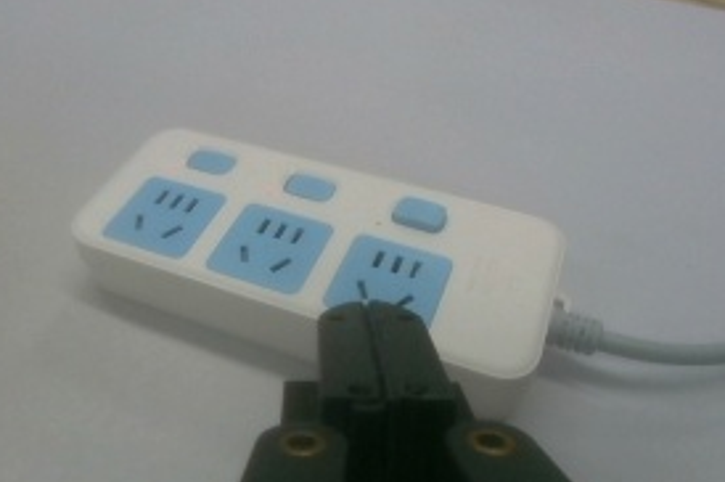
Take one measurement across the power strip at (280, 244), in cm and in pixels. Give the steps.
Actual size ≈ 16.3 cm
Opposite edges: (101, 189), (546, 327)
Size in pixels = sqrt((546 - 101)^2 + (327 - 189)^2) = 466 px
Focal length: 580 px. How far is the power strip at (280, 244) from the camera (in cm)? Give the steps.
Distance from the camera = focal length * actual size / size in pixels = 580 * 16.3 / 466 = 20.3 cm
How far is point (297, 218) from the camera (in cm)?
20.3
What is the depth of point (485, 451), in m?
0.071
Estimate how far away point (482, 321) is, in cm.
17.5
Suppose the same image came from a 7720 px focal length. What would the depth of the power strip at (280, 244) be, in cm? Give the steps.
Distance from the camera = focal length * actual size / size in pixels = 7720 * 16.3 / 466 = 270.0 cm
